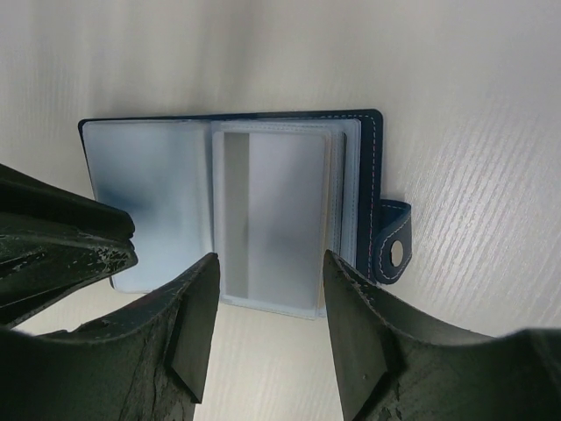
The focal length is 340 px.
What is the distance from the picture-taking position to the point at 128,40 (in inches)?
6.97

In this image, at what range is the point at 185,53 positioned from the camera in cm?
17.0

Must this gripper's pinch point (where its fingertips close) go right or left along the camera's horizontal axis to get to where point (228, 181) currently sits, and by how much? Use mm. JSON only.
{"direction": "left", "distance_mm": 21}

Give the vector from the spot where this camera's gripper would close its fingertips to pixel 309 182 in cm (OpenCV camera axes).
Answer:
(1.7, -3.4, 0.4)

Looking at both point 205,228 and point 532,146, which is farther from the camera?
point 205,228

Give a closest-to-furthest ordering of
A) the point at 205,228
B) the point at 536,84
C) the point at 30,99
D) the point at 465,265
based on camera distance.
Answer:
the point at 536,84 → the point at 465,265 → the point at 205,228 → the point at 30,99

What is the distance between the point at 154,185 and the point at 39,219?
56mm

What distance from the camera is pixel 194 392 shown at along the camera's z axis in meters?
0.100

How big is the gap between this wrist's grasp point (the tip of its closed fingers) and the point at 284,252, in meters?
0.018

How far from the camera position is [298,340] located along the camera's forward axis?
192 millimetres

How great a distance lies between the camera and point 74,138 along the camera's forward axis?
203mm

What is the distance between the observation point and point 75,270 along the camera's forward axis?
0.476ft

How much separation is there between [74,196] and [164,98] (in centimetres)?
6.7

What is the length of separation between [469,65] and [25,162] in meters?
0.255

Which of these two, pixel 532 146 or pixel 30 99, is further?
pixel 30 99

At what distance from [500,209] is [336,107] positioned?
84mm

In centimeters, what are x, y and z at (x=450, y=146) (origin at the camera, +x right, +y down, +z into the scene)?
(7.3, -2.9, 14.6)

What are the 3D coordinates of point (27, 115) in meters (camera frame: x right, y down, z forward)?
(-0.156, -0.060, 0.209)

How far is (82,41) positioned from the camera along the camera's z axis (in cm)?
18.5

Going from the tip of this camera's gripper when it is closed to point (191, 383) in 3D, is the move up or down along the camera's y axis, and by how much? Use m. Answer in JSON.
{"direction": "down", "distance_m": 0.028}

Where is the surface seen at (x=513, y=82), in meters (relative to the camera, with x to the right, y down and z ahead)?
(0.092, -0.052, 0.134)

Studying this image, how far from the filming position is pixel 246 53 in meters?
0.161

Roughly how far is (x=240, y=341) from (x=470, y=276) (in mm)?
130

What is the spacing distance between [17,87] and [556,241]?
0.974ft

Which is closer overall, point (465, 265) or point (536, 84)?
point (536, 84)

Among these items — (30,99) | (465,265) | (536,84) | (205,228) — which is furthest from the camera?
(30,99)

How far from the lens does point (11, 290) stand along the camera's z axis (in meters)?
0.138
